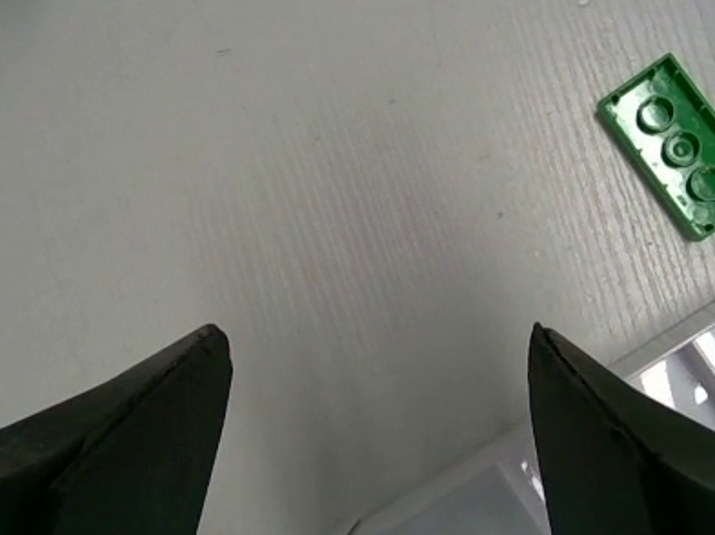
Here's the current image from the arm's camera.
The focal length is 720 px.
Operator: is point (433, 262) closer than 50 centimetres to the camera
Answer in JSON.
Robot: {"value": true}
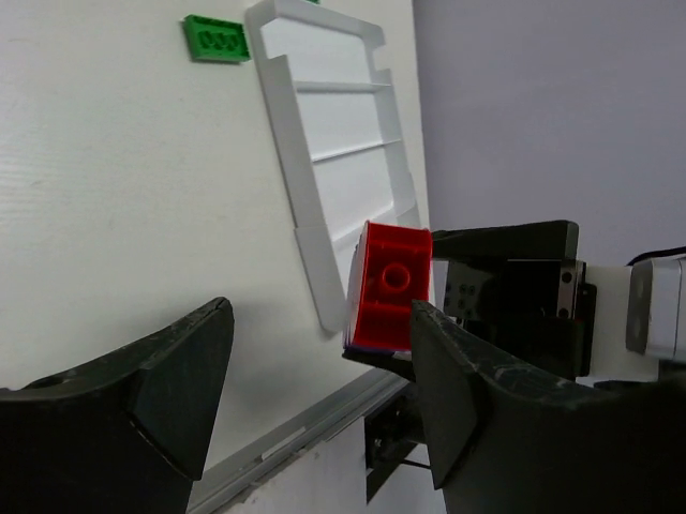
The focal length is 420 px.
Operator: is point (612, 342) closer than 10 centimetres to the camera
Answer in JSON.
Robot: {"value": false}
